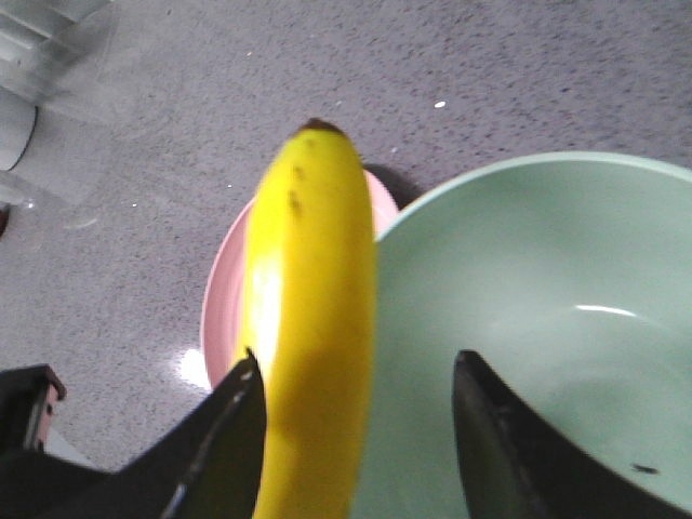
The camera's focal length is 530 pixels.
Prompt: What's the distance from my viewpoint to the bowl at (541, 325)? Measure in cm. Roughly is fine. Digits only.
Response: 25

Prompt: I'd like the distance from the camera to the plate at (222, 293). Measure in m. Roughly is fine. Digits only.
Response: 0.43

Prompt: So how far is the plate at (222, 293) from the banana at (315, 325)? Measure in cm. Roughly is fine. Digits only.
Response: 33

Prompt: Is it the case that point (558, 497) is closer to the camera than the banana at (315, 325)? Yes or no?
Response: yes

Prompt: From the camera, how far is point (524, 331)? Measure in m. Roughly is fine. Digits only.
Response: 0.25

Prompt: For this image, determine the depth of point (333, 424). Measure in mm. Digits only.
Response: 115

